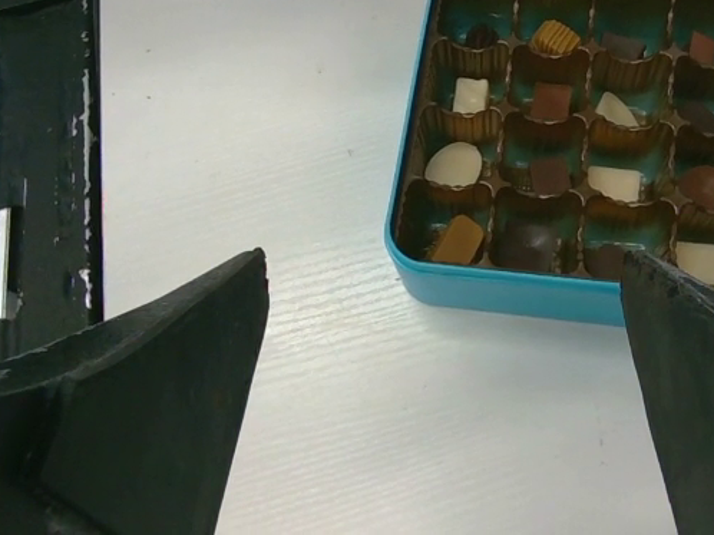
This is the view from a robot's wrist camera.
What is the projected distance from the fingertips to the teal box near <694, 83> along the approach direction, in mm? 176
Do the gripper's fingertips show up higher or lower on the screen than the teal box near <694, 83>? lower
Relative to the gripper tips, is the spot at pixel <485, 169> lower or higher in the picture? higher
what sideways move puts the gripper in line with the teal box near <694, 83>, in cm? 13.5 right
